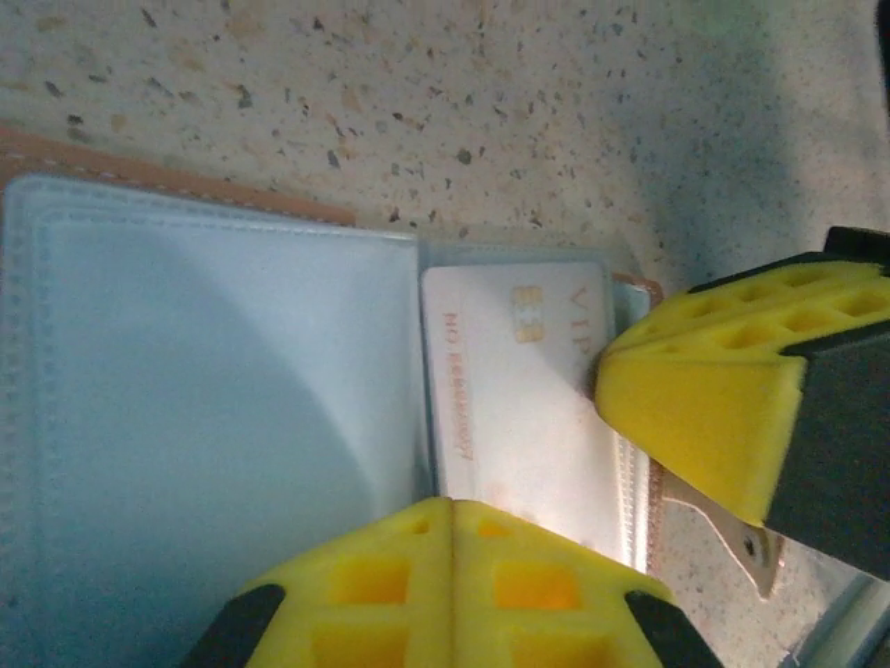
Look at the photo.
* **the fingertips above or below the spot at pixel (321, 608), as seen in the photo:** above
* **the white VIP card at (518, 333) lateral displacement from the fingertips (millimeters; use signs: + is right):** 13
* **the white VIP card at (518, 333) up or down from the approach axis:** up
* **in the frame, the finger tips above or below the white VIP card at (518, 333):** below
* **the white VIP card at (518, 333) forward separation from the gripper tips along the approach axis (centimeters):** 3.2
